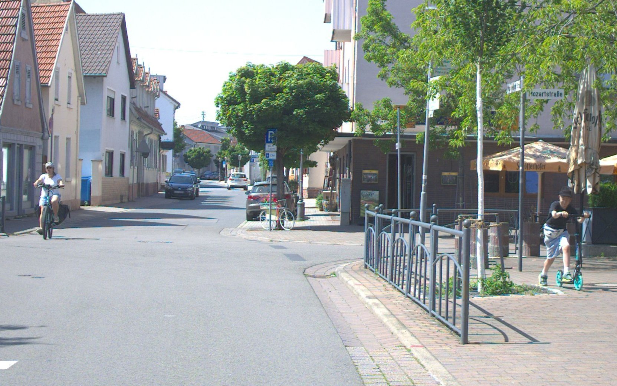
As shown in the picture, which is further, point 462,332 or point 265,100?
point 265,100

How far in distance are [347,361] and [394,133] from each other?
2670cm

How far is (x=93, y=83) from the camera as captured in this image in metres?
50.4

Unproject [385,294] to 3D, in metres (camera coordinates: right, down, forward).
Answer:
(0.94, 1.23, 15.51)

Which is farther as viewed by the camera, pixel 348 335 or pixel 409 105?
pixel 409 105

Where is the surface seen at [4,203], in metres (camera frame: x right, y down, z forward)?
(-8.92, 0.31, 37.23)

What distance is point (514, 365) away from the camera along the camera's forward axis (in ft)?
32.1

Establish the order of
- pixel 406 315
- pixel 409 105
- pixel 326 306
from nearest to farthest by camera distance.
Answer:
1. pixel 406 315
2. pixel 326 306
3. pixel 409 105

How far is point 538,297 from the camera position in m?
14.8

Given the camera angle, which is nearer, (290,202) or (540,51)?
(540,51)

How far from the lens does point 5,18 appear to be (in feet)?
131

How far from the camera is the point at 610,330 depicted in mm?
11588

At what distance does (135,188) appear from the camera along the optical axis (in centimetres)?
6432

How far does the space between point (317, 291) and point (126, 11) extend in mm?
46519

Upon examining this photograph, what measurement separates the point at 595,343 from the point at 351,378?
268cm

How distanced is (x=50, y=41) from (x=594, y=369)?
39.1 meters

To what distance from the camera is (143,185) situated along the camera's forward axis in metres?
67.6

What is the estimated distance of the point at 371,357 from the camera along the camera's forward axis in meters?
10.3

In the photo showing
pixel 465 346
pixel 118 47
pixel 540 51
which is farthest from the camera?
pixel 118 47

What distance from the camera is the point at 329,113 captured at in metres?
37.1

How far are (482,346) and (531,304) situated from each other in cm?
349

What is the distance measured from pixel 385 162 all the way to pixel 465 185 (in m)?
2.67

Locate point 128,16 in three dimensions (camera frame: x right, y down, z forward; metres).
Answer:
(-8.64, -8.40, 60.97)
